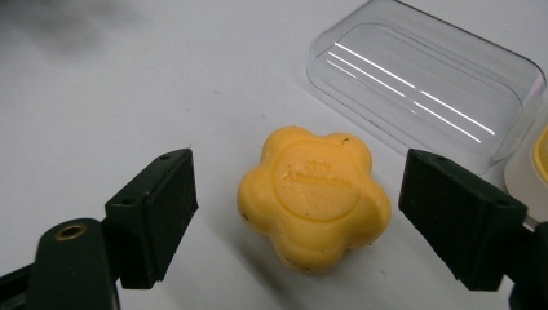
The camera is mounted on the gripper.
**Question:** Looking at the yellow flower-shaped soap at (314, 203), how wide is it?
(A) 9 centimetres (B) 6 centimetres (C) 4 centimetres (D) 3 centimetres
**Answer:** B

**Question:** Checking: how far is the yellow flower-shaped soap at (314, 203) from my camera right now?
(A) 11 centimetres (B) 8 centimetres
**Answer:** A

